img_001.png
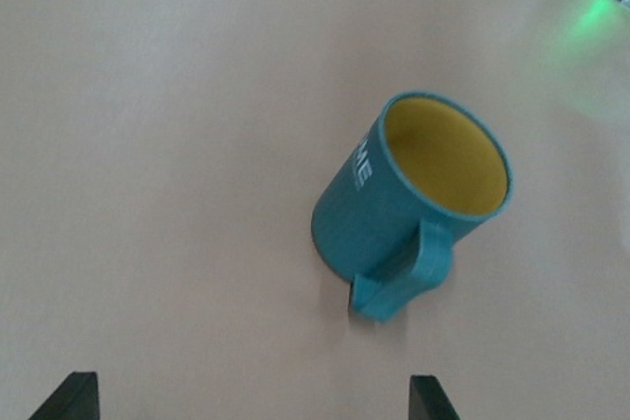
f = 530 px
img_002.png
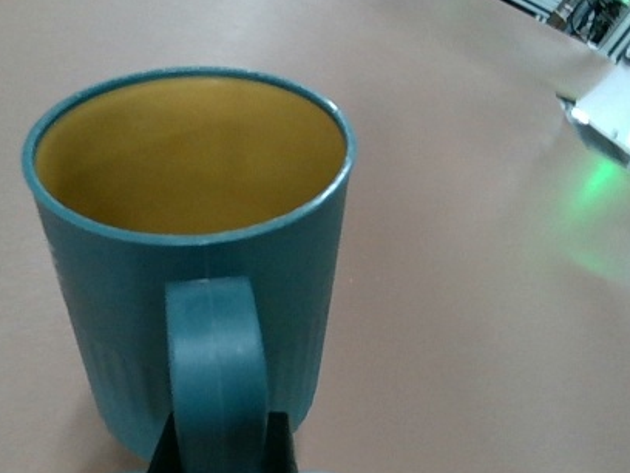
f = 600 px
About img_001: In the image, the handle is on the right.
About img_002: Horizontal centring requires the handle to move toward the right.
